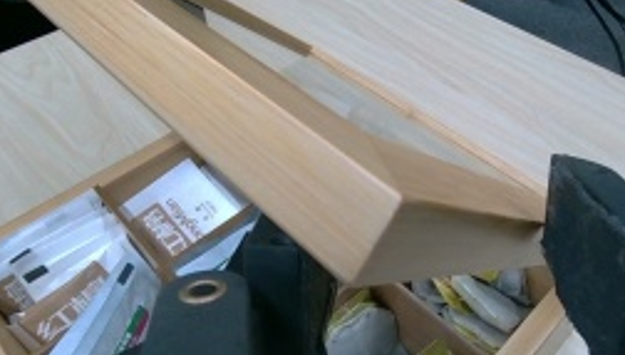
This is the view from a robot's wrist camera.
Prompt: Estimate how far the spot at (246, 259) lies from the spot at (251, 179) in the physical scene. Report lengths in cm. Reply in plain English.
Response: The actual distance between the spot at (251, 179) and the spot at (246, 259) is close to 1.1cm.

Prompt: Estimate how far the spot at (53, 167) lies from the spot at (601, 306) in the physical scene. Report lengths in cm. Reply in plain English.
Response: The actual distance between the spot at (601, 306) and the spot at (53, 167) is close to 42.5cm.

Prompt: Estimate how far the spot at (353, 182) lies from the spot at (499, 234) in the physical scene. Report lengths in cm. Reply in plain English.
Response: The actual distance between the spot at (499, 234) and the spot at (353, 182) is close to 4.0cm.

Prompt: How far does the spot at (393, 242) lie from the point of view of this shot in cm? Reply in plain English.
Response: From the lens, the spot at (393, 242) is about 6.4cm away.

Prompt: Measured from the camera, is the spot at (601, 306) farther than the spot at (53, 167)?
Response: No

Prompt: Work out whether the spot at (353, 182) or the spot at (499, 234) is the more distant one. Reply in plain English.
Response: Depth comparison of the spot at (353, 182) and the spot at (499, 234): the farther is the spot at (499, 234).

